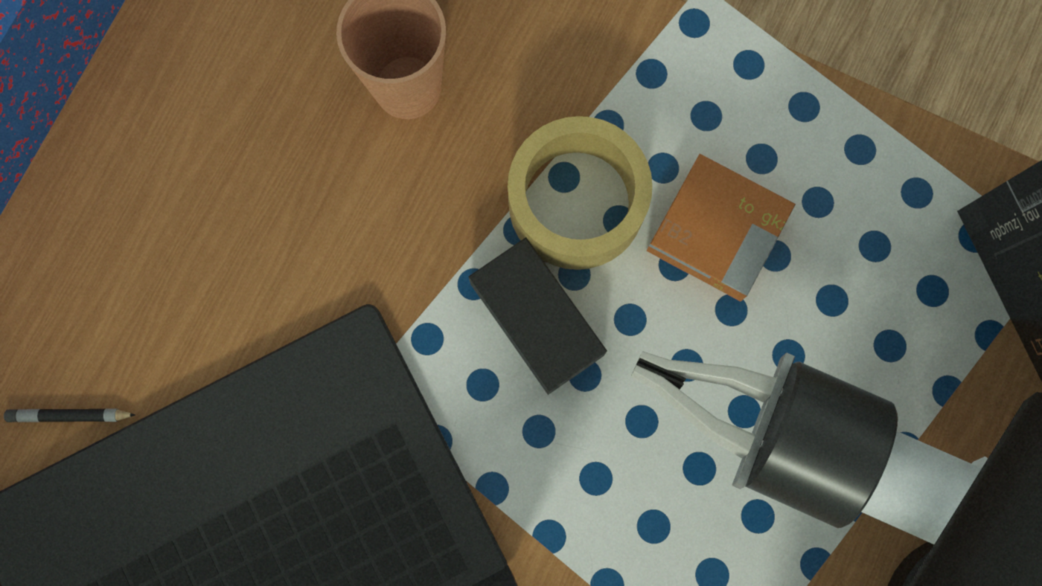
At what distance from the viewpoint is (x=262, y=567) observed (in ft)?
2.433

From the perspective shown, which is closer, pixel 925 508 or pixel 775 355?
pixel 925 508

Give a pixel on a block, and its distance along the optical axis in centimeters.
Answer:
(537, 315), 74.6 centimeters

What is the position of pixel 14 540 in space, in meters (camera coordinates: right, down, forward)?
(-0.347, 0.170, 0.746)

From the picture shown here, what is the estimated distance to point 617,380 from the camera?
0.775 m

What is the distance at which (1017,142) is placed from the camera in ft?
4.814

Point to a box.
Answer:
(721,227)

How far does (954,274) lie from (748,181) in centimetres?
16.7

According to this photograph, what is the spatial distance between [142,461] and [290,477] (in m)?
0.104

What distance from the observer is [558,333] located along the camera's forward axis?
2.440 feet

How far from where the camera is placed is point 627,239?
0.742m

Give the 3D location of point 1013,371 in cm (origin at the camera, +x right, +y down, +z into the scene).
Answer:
(35.1, 5.6, 77.6)

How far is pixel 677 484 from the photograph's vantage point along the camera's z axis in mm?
763

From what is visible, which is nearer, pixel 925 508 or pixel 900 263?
pixel 925 508

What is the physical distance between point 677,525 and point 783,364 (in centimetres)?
16.6

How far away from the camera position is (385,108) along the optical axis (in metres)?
0.793

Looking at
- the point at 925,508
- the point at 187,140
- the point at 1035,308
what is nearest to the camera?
the point at 925,508

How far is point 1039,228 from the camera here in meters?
0.697

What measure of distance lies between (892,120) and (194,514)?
57.6cm
